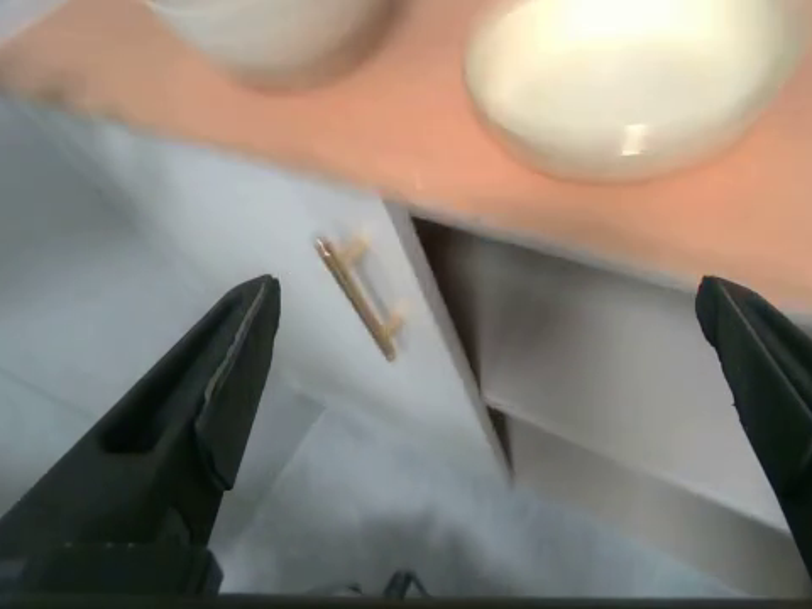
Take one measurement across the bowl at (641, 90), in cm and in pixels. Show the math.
Physical size ≈ 13.0 cm
Edge pixels: (469, 90), (777, 90)
Size in the image = 777 - 469 = 308 px
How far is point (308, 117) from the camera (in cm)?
29.6
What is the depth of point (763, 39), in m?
0.247
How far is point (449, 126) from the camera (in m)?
0.273
